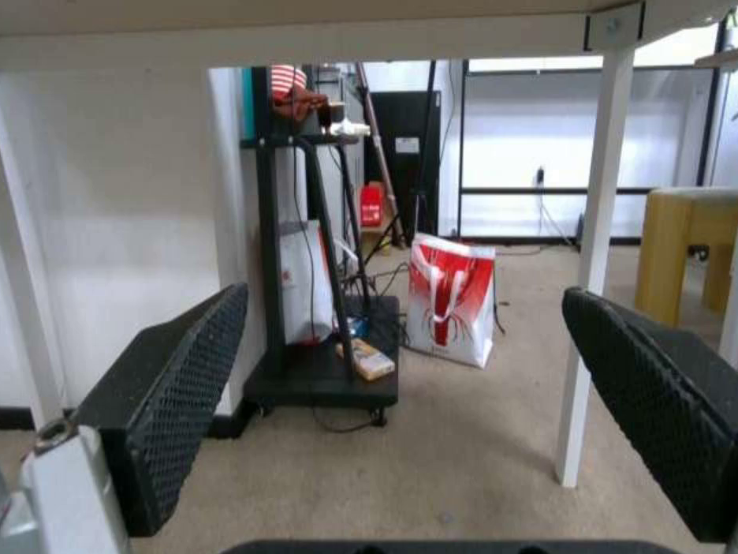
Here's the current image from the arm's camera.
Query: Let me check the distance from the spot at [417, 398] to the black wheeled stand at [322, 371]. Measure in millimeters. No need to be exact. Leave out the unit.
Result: 289
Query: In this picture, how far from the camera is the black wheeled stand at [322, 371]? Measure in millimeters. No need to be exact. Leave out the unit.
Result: 1116
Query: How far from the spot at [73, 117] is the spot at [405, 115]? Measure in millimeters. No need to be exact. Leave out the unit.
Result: 2133
